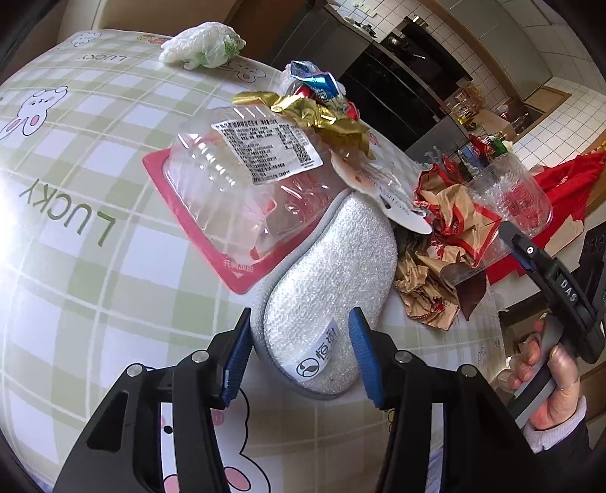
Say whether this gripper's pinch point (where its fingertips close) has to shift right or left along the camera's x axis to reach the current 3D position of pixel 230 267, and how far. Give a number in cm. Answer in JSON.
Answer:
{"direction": "left", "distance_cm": 4.3}

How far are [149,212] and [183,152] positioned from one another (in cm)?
4.2

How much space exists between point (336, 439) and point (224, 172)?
0.18m

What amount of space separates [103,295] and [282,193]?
119 millimetres

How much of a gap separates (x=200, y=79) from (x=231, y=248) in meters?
0.24

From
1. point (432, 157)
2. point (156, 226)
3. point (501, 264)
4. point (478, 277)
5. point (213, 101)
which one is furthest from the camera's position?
point (432, 157)

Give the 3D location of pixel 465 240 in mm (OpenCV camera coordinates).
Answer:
(173, -12, 202)

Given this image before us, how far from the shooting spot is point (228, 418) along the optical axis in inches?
3.72

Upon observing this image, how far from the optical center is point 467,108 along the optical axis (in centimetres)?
146.1

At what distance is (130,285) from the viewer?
9.8cm

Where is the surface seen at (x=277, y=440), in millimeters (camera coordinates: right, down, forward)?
(-14, 107, 100)

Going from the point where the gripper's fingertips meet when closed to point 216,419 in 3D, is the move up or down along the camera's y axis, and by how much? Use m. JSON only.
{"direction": "down", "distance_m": 0.051}

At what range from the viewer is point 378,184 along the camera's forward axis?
0.18 metres

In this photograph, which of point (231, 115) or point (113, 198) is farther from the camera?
point (231, 115)

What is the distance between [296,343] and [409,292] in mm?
130

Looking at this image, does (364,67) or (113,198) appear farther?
(364,67)

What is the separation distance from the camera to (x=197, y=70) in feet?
0.72

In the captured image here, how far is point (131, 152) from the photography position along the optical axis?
0.13 m

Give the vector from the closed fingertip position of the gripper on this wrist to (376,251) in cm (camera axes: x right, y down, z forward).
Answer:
(5.2, -3.5, 2.4)

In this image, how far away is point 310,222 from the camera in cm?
14.1

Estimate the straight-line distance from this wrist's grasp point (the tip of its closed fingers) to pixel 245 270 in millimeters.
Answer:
43

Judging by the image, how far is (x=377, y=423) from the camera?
0.449 ft

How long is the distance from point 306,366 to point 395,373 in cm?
4.4

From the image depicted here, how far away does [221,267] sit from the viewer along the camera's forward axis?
5.23 inches

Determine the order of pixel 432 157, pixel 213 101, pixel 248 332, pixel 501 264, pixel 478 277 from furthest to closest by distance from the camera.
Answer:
pixel 432 157
pixel 501 264
pixel 478 277
pixel 213 101
pixel 248 332

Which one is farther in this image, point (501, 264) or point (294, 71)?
point (501, 264)

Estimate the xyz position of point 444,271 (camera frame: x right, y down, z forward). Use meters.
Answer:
(0.142, 0.019, 0.200)
